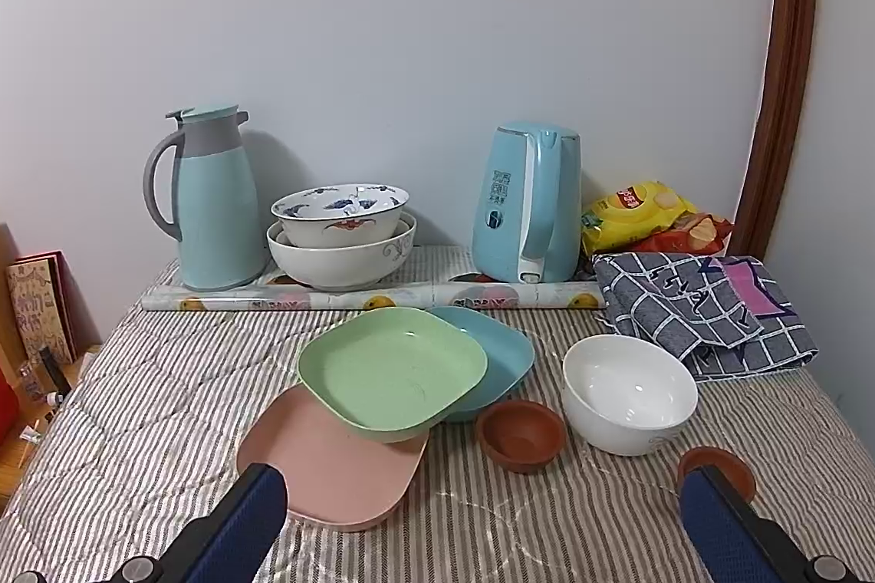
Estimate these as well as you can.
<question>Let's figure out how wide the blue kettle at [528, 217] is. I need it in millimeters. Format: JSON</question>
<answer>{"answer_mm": 127}</answer>
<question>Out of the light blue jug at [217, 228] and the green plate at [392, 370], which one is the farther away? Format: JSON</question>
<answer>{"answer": "light blue jug"}</answer>
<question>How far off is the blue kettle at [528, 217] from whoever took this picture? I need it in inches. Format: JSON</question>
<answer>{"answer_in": 21.3}</answer>
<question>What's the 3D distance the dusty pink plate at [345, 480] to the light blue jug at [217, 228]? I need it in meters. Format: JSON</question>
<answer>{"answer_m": 0.385}</answer>
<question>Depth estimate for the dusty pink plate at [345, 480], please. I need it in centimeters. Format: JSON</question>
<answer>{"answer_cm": 34.0}</answer>
